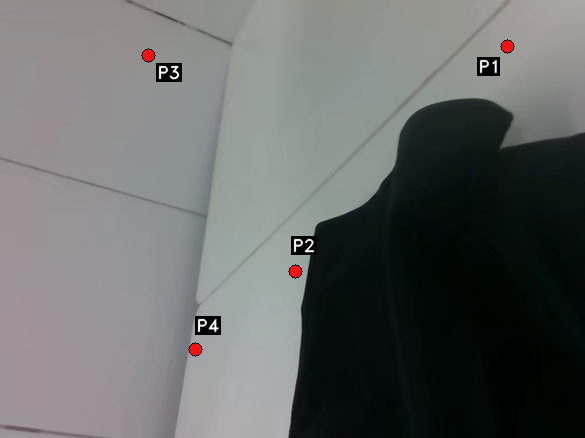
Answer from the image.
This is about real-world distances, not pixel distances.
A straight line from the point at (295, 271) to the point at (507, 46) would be 297mm long.
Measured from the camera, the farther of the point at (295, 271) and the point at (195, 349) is the point at (195, 349).
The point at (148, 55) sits 1070mm from the camera.
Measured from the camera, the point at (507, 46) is 348mm away.
